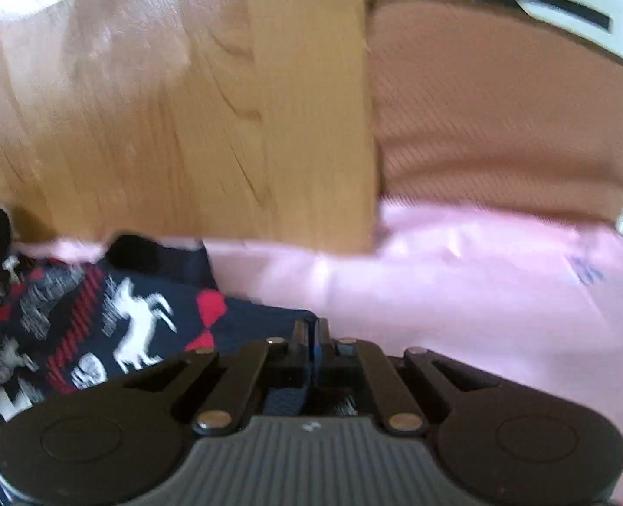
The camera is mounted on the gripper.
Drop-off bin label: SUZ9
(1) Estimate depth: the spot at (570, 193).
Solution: Roughly 296 mm from the viewpoint.
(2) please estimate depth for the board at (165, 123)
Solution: Somewhere near 338 mm.
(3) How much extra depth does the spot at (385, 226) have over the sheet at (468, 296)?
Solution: Just about 82 mm.
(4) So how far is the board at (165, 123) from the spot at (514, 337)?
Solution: My estimate is 413 mm.
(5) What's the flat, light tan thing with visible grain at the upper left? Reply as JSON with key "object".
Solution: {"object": "wooden board"}
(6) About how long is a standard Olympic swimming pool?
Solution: An Olympic pool is 50 metres long.
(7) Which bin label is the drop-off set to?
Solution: Bin SUZ9
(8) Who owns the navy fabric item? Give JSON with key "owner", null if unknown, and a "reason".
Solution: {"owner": null, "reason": "can't tell who owns it from a photo"}
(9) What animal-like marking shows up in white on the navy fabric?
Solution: It has a white rearing horse or unicorn figure on it.
